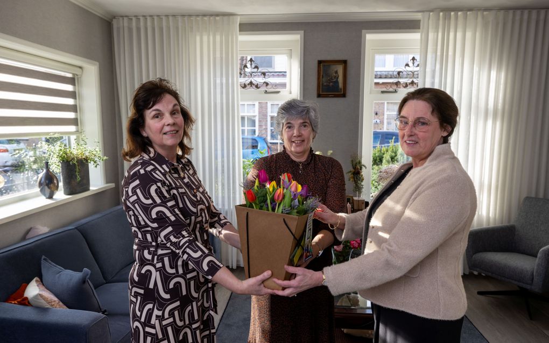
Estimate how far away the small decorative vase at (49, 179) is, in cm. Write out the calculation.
Opposite edges: (46, 160), (50, 198)
True size: about 30.6 cm
Size in the image = sqrt((50 - 46)^2 + (198 - 160)^2) = 38 px
Focal length: about 360 px
Depth = focal length * true size / size in the image = 360 * 30.6 / 38 = 289.9 cm
